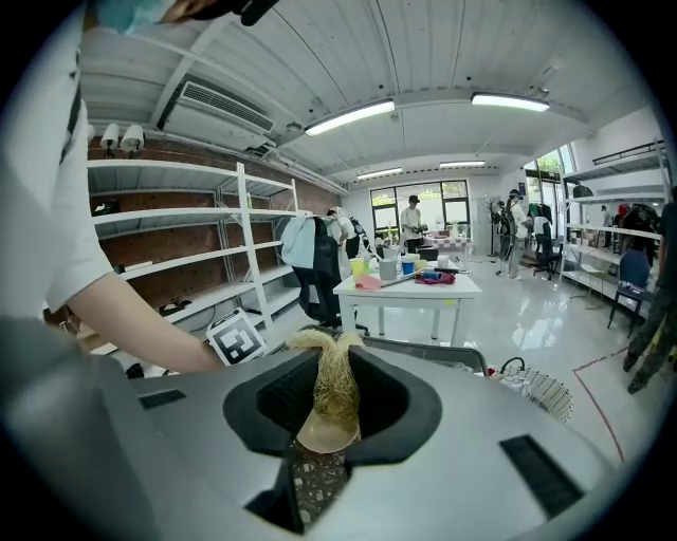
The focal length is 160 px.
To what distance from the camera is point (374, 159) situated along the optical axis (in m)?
3.398

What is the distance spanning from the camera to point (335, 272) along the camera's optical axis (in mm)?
1193

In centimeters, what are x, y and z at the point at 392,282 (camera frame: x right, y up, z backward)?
(24.7, -6.4, -67.4)

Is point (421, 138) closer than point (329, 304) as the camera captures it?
No

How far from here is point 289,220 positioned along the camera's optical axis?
2636 millimetres

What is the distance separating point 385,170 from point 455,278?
4068 mm

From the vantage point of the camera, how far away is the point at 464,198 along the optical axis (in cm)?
413.0

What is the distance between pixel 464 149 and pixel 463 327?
14.126 ft

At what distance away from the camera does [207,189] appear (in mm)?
1633

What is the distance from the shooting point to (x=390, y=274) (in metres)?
0.738

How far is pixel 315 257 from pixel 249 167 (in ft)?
7.894

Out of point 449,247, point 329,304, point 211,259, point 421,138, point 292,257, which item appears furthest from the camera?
point 421,138

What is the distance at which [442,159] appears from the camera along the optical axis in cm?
327.2

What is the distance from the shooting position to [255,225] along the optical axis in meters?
2.437

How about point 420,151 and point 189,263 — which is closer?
point 189,263

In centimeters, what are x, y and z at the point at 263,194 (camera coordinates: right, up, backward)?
(-122.5, 123.9, -243.9)

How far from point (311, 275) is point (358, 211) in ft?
15.289

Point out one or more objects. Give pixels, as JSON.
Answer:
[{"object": "bowl", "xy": [326, 434]}, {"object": "scrubber", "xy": [333, 386]}]
